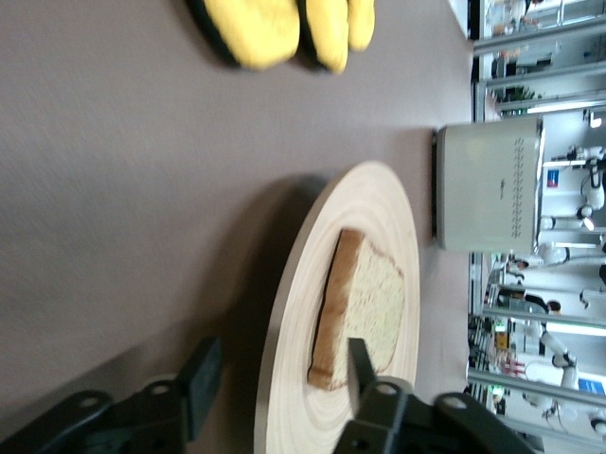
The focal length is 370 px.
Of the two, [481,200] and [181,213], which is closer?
[181,213]

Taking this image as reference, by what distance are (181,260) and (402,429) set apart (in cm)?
12.2

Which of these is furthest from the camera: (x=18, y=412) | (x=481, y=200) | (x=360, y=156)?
(x=481, y=200)

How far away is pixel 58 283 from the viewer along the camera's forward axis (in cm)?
12.8

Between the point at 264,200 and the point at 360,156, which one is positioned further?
the point at 360,156

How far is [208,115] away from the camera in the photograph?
190 mm

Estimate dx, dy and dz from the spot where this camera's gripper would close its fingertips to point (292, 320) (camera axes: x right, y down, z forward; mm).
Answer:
(3, -16, 28)

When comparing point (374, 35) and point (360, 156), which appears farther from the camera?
point (374, 35)

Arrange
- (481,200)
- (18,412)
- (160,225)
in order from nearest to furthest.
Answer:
(18,412) < (160,225) < (481,200)

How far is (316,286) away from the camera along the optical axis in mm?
232

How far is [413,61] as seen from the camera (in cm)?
56.1

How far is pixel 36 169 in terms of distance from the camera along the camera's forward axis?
0.122m

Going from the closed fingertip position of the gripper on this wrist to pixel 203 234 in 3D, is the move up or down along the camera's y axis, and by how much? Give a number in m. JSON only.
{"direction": "up", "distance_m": 0.061}

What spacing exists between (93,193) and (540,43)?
1379mm

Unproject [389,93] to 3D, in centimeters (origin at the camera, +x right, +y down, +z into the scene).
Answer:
(10.5, -17.3, 45.9)

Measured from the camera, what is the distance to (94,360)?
0.140 metres

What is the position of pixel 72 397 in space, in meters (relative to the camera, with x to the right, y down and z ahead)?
(-0.068, 0.049, 0.106)

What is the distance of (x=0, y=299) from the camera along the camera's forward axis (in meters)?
0.114

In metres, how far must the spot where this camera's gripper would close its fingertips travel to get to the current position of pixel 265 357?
0.012

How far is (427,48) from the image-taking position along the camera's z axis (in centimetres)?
64.7

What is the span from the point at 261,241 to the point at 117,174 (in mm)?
102

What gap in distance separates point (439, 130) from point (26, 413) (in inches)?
28.56

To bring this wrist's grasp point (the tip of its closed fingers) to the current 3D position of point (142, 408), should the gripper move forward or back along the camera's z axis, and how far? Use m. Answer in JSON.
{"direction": "back", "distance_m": 0.059}

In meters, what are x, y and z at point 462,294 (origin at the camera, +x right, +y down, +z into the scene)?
(0.504, 0.205, 1.178)

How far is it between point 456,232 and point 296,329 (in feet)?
1.881

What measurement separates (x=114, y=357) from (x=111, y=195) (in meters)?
0.065

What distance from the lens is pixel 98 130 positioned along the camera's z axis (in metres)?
0.139
